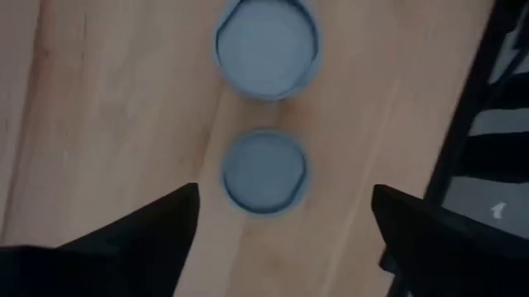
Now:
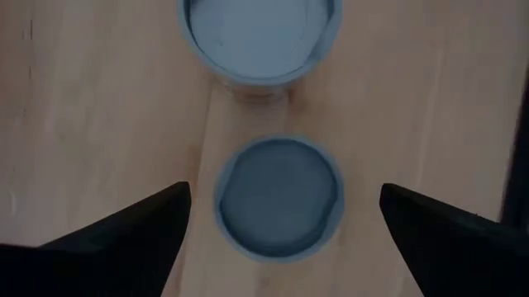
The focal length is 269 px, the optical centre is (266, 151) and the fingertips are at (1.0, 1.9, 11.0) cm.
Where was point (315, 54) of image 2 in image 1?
[299, 83]
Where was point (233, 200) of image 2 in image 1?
[233, 172]
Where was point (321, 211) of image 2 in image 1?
[294, 184]
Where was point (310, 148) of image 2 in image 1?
[290, 142]
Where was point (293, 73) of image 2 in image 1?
[283, 94]
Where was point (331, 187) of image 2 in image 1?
[302, 166]
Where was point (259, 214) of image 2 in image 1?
[250, 183]
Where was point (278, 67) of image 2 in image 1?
[273, 88]
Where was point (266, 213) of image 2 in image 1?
[255, 183]
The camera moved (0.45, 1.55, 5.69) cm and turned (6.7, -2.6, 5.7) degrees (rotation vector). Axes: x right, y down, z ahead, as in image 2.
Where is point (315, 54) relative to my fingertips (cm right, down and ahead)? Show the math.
Match in image 1: (299, 83)
Lens distortion: small
Without the rotation = (299, 83) rotated by (-6.7, 2.6, -5.7) degrees = (305, 112)
Parallax in y = 112 − 54 = 58 px
Pixels from centre = 112 − 151 = -39 px
Depth = (focal length × move down − pixels from centre × move ahead) / parallax = (269 × 1.55 − (-39) × 5.69) / 58 = (416.95 − (-221.91)) / 58 = 638.86 / 58 = 11.0 cm
Right of the camera = (x − centre x) × depth / focal length = (315 − 266) × 11.0 / 269 = 2.0 cm
Down from the camera = (y − centre y) × depth / focal length = (54 − 151) × 11.0 / 269 = -4.0 cm
From the fingertips = (right, down, depth) − fingertips = (2.0, -4.0, 11.0) − (1.0, 1.9, 11.0) = (1.0, -5.9, 0.0) cm
Between the fingers? no
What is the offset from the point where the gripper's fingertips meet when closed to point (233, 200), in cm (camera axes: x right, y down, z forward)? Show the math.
Match in image 1: (233, 172)
Lens distortion: small
Without the rotation = (233, 172) rotated by (-6.7, 2.6, -5.7) degrees = (249, 207)
Parallax in x = 249 − 233 = 16 px
Pixels from centre = 249 − 266 = -17 px
Depth = (focal length × move right − pixels from centre × move ahead) / parallax = (269 × 0.45 − (-17) × 5.69) / 16 = (121.05 − (-96.73)) / 16 = 217.78 / 16 = 13.6 cm
Right of the camera = (x − centre x) × depth / focal length = (233 − 266) × 13.6 / 269 = -1.7 cm
Down from the camera = (y − centre y) × depth / focal length = (200 − 151) × 13.6 / 269 = 2.5 cm
From the fingertips = (right, down, depth) − fingertips = (-1.7, 2.5, 13.6) − (1.0, 1.9, 11.0) = (-2.7, 0.6, 2.6) cm
Between the fingers? no
